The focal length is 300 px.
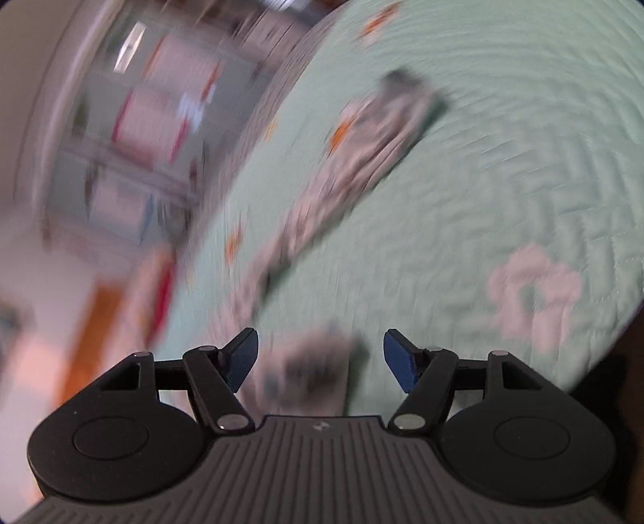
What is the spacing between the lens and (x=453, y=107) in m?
0.21

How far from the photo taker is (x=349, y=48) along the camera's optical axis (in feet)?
1.66

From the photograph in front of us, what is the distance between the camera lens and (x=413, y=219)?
207mm

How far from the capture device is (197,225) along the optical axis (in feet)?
4.53

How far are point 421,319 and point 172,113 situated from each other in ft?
8.43

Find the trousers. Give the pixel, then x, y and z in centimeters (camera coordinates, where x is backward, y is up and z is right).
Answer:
(362,153), at (-29.9, 11.4, 3.9)

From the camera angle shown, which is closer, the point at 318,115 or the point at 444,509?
the point at 444,509

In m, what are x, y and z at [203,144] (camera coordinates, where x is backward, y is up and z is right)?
(-2.233, 0.984, -1.010)

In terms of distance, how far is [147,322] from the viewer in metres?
1.27

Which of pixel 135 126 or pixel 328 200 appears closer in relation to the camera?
pixel 328 200

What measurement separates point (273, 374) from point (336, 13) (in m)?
1.22

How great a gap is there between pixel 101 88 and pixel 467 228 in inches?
111.10

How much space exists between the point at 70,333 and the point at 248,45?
248.2cm

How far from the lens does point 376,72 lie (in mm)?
352

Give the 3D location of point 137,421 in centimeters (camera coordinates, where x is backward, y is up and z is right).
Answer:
(-4.7, -3.3, -3.9)

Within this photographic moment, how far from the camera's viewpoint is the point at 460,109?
0.656ft

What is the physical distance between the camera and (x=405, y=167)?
9.21 inches
